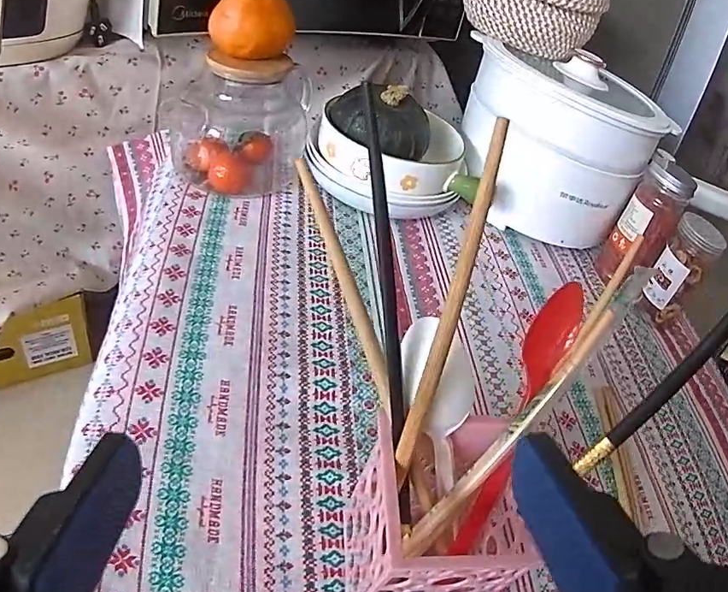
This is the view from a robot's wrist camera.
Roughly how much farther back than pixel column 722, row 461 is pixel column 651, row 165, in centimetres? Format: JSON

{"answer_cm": 9.1}

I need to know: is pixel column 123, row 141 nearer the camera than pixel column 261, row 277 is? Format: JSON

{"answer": false}

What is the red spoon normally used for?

Scooping or eating food.

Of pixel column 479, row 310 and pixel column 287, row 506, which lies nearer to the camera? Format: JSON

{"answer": "pixel column 287, row 506"}

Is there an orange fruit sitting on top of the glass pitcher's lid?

Yes, an orange fruit is resting on the lid.

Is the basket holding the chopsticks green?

No, the basket is pink.

